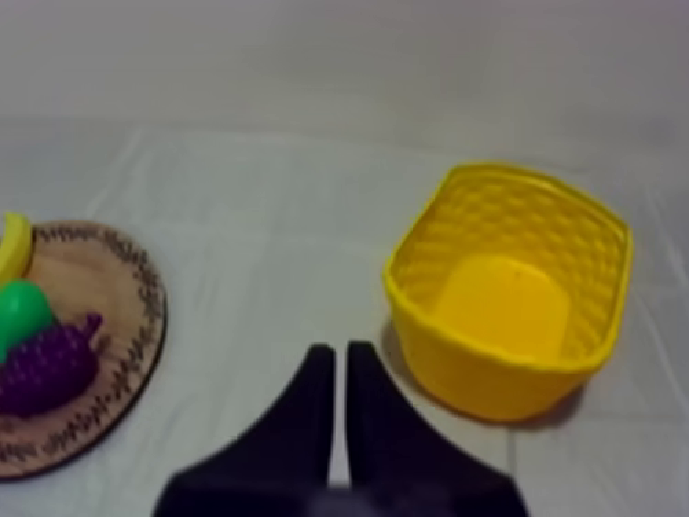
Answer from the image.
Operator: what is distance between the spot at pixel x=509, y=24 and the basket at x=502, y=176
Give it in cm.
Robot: 22.1 centimeters
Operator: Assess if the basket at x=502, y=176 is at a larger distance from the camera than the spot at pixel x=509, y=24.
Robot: no
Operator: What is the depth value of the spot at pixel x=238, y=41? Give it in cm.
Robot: 62.8 centimeters
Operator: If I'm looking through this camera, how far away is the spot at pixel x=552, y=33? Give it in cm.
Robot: 56.3 centimeters
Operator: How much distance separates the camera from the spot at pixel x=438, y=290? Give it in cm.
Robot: 49.9 centimeters
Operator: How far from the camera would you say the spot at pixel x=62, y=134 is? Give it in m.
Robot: 0.705 meters
